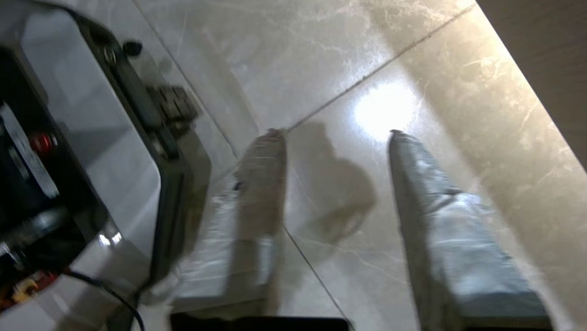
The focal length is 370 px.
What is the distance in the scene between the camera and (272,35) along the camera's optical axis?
2.081 ft

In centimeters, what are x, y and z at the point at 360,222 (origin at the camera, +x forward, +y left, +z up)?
(64.9, -12.0, -10.1)

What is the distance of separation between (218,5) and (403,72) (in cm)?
34.0

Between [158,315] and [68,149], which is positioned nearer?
[68,149]

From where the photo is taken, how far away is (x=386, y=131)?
24.78 inches

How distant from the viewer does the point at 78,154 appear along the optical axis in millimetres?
461

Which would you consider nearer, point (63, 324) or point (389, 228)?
point (63, 324)

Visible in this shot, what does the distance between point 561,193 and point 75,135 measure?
72.8 centimetres

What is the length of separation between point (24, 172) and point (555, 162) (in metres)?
0.78

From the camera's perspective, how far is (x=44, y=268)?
1.606 ft

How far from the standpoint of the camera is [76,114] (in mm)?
455

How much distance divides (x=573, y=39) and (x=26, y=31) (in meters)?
0.58

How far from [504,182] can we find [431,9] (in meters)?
0.31

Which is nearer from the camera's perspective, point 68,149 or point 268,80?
point 68,149

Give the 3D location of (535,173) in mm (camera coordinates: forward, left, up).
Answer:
(591, -402, -13)

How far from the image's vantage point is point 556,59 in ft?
1.05

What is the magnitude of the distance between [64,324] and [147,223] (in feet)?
0.57

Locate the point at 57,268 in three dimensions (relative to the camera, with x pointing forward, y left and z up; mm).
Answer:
(484, 304, -133)

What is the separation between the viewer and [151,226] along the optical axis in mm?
467

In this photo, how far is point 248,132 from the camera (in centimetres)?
66.5

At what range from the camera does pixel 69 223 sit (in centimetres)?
48.6
